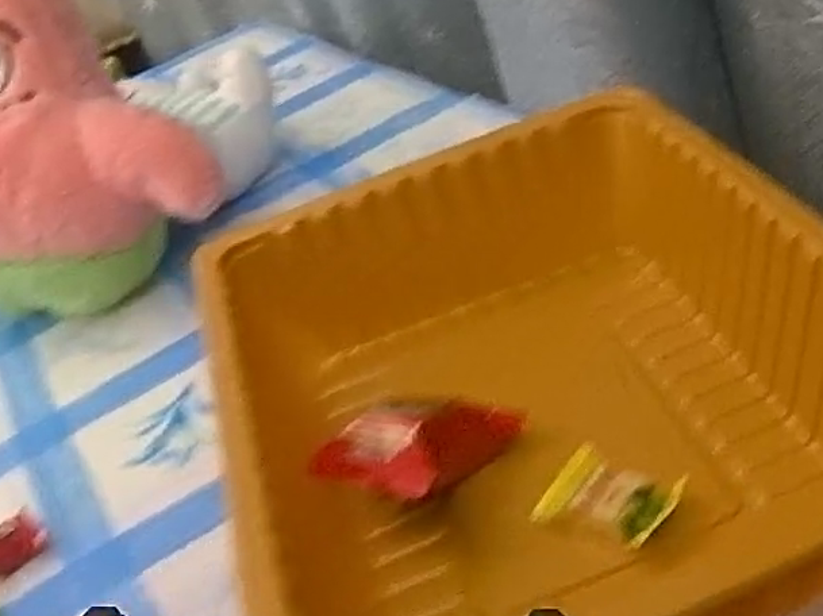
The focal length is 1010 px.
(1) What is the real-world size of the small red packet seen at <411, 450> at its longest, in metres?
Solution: 0.066 metres.
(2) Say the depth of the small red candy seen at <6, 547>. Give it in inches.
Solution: 16.2 inches.
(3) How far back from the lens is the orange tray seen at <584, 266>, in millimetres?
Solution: 444 millimetres.
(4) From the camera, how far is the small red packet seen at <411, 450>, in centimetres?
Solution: 33.4 centimetres.
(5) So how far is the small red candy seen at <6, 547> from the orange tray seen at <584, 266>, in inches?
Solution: 11.1 inches.
